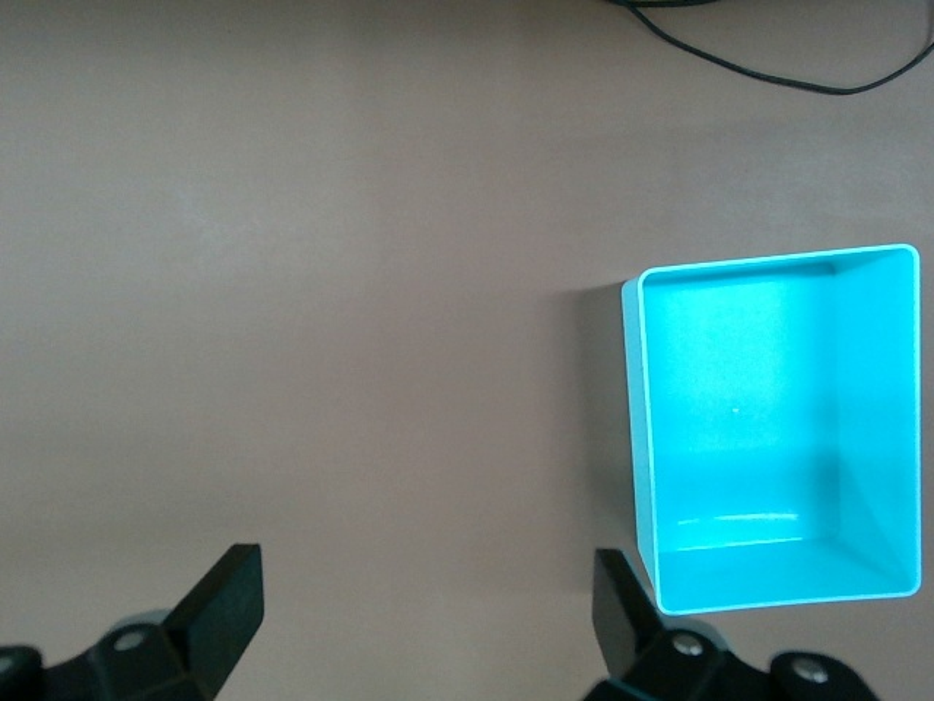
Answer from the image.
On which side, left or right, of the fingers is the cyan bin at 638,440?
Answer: right
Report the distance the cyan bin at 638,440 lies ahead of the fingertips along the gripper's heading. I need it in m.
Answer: approx. 0.385 m
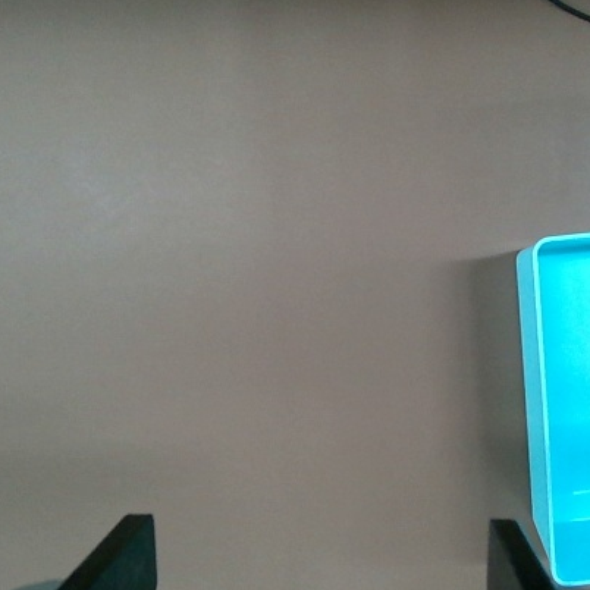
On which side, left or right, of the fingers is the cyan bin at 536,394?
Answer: right
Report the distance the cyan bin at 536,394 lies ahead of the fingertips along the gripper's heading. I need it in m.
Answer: approx. 0.372 m
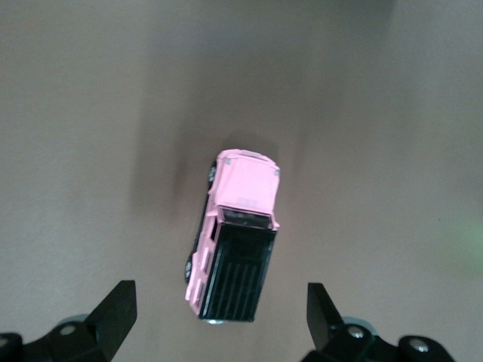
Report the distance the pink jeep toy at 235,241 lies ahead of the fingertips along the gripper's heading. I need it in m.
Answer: approx. 0.038 m
